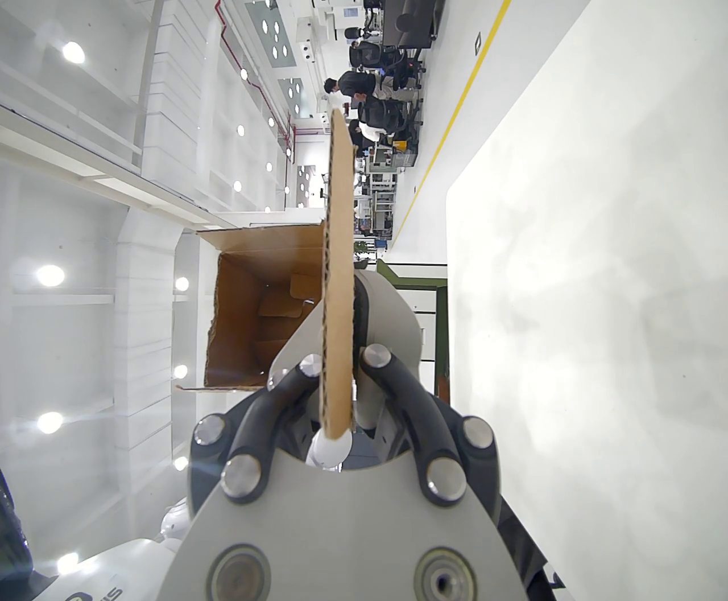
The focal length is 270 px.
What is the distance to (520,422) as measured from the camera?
363 mm

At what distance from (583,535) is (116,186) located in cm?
497.9

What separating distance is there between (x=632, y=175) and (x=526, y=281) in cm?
17.8

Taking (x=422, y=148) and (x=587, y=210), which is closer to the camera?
(x=587, y=210)

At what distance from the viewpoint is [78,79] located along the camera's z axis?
3.080 meters

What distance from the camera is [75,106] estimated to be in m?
3.096

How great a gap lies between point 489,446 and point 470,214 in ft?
1.812

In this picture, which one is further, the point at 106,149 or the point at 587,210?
the point at 106,149

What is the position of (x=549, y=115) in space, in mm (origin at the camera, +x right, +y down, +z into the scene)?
(225, -202, 293)

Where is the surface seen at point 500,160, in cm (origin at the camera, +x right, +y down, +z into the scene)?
(23.0, -20.3, 41.4)

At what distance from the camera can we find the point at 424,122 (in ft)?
11.163

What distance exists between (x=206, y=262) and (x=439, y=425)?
19.311 feet

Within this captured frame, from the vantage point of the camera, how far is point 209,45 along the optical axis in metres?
4.706

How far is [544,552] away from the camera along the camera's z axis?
29.4 cm

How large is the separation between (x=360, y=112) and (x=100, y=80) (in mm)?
3601

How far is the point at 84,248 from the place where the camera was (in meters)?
3.539

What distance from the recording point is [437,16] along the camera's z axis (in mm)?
2779

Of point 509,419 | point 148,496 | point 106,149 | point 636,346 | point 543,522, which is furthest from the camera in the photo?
point 148,496

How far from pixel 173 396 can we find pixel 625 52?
5.821 metres

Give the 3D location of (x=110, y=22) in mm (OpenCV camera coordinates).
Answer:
(-3484, -3814, 3331)

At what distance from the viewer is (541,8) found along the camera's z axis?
1.123 metres

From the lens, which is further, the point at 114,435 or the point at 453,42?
the point at 114,435

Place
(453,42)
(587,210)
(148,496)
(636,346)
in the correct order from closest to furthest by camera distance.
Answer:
(636,346)
(587,210)
(453,42)
(148,496)
